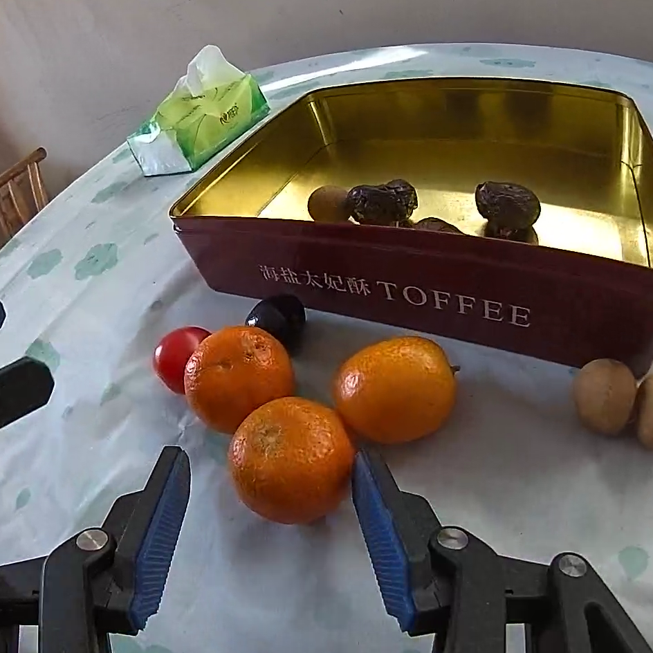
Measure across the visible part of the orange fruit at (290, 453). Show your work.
Actual size ≈ 3.9 cm
Edges: (275, 520), (303, 399)
Apparent size = √((303 − 275)² + (520 − 399)²) = 124 px
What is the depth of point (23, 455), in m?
0.213
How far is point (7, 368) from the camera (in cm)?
12.5
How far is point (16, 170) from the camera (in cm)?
103.9
